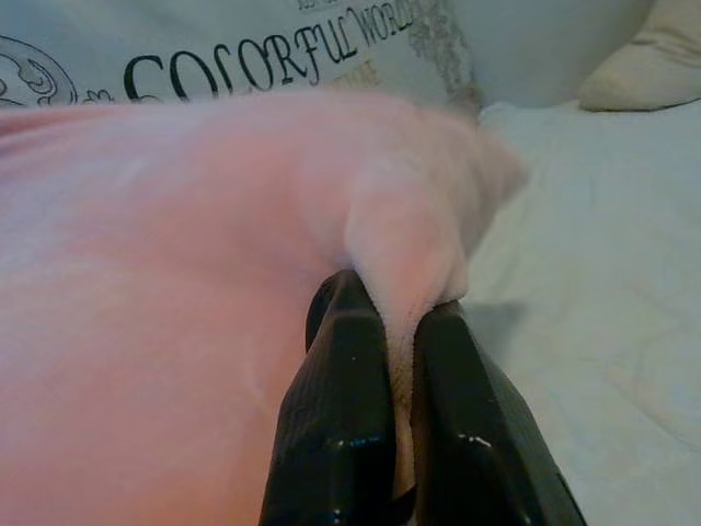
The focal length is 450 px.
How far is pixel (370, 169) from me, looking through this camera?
Around 107 mm
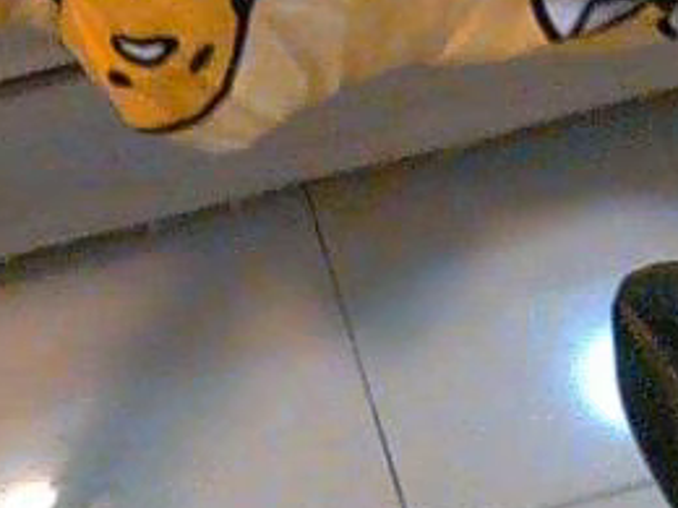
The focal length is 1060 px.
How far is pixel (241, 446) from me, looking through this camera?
Around 702 mm
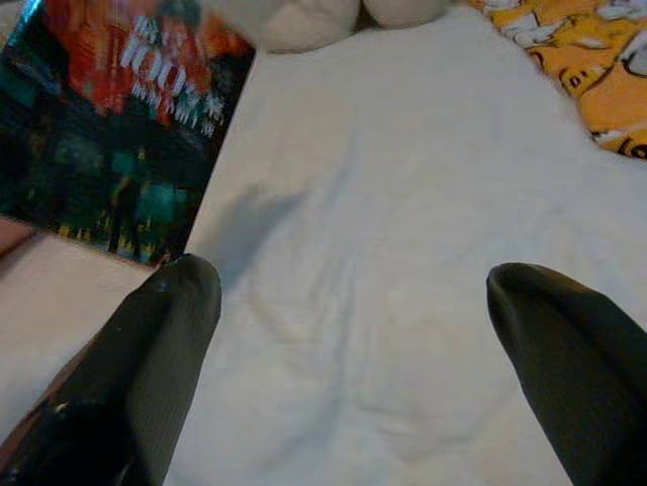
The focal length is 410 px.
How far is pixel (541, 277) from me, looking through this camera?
Around 87 mm
